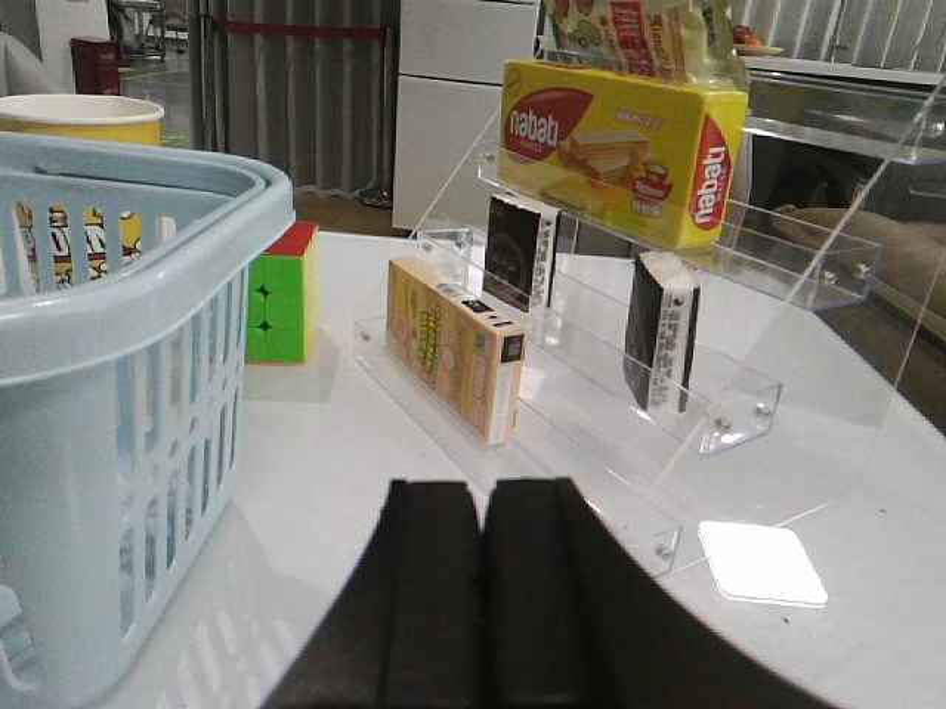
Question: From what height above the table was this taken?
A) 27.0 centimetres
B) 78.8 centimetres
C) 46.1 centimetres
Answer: A

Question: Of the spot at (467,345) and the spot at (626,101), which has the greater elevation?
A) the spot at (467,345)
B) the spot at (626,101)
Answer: B

